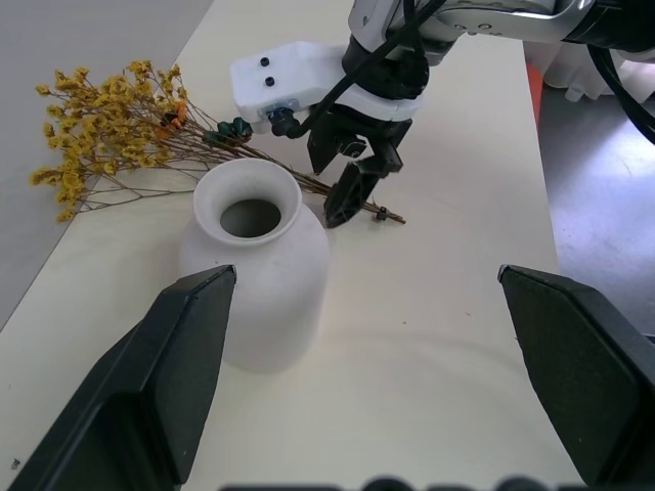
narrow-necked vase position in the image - (256,270)
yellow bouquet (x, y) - (114,128)
